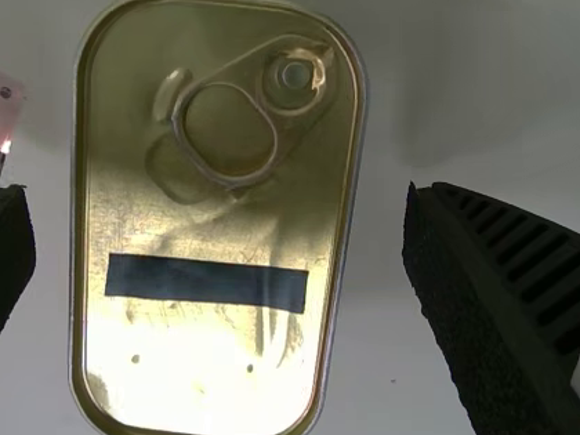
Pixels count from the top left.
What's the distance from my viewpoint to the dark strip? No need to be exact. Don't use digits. five inches
